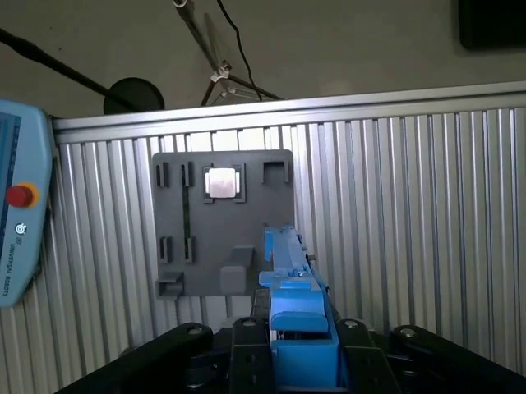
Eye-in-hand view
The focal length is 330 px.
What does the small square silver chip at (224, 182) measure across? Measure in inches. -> Around 1.7 inches across.
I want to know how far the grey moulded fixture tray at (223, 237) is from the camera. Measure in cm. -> 47.6 centimeters from the camera.
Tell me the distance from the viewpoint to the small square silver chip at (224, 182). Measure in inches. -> The depth is 18.1 inches.
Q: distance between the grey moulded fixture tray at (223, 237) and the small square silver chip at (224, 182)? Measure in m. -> It's about 0.081 meters.
